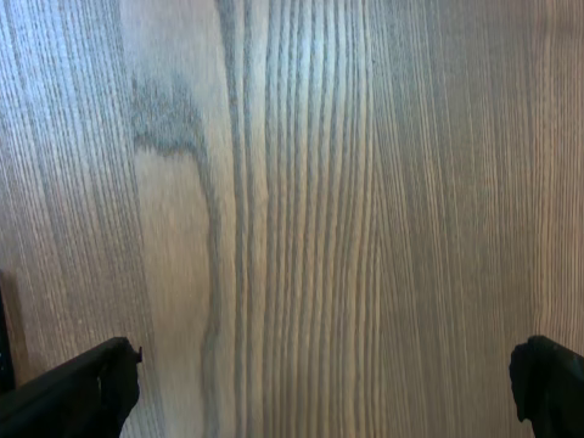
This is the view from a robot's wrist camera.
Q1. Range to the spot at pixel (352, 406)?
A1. approx. 28 cm

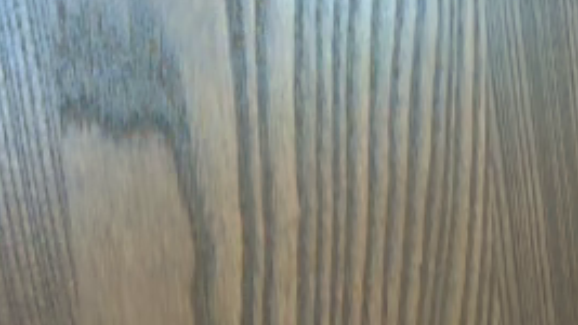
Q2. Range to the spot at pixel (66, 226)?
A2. approx. 26 cm

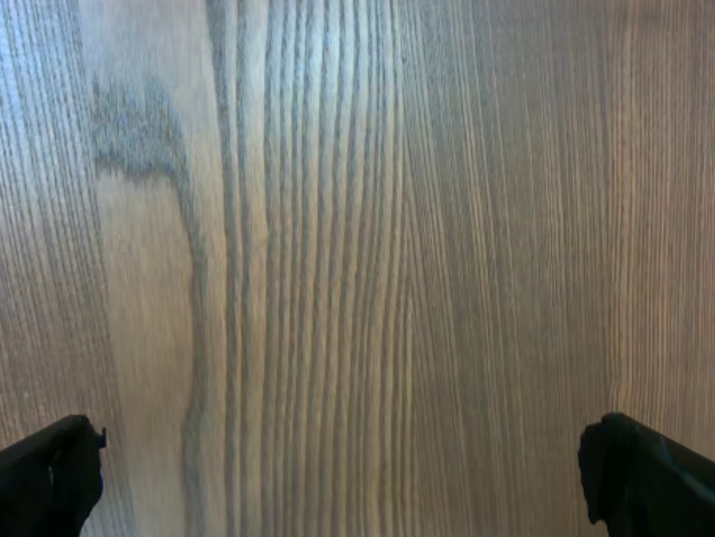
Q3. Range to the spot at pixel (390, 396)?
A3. approx. 28 cm

